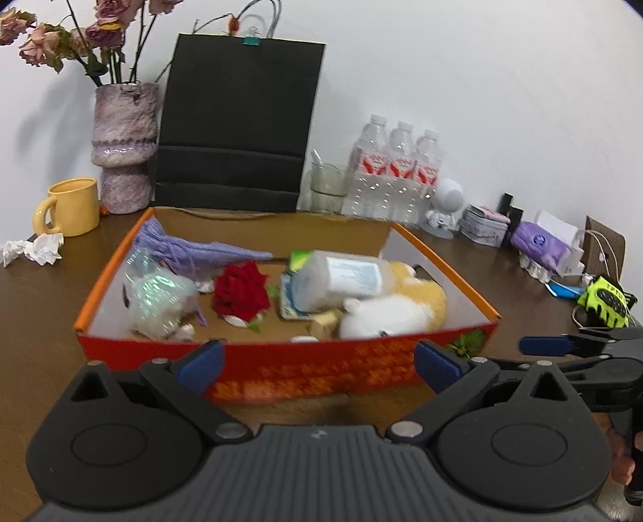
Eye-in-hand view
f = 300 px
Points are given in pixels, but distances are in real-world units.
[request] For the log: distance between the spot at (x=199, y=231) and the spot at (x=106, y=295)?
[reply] 0.181 m.
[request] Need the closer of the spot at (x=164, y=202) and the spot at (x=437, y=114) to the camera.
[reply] The spot at (x=164, y=202).
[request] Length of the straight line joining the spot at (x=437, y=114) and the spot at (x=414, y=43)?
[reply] 0.174 m.
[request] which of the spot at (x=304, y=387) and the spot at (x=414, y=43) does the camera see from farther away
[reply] The spot at (x=414, y=43).
